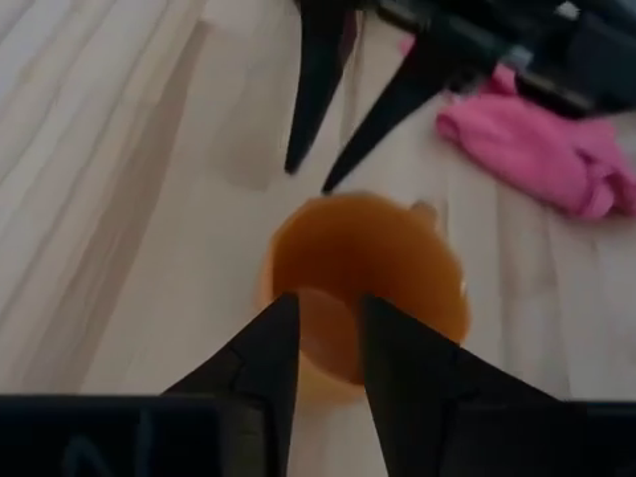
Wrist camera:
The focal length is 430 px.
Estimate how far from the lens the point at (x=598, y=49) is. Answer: 5.8 inches.
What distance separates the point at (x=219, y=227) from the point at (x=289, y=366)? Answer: 8.1 inches.
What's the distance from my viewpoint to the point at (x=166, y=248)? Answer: 10.0 inches.
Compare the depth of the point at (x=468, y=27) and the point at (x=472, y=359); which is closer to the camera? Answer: The point at (x=472, y=359).
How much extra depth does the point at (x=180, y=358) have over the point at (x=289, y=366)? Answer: 6.0 inches.
